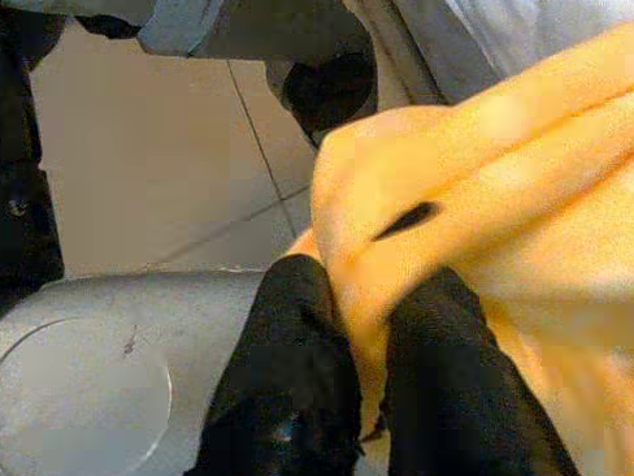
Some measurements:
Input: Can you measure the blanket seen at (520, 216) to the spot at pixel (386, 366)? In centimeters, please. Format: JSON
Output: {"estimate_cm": 3.1}
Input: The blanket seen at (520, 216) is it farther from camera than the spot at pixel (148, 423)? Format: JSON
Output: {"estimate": false}
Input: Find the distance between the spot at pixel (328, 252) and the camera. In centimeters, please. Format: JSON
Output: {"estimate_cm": 8.1}
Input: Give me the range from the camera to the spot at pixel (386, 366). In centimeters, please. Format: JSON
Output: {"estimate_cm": 7.0}
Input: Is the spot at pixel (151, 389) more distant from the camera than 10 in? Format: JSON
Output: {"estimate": false}
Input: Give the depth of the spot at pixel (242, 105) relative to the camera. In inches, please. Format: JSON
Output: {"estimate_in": 36.9}
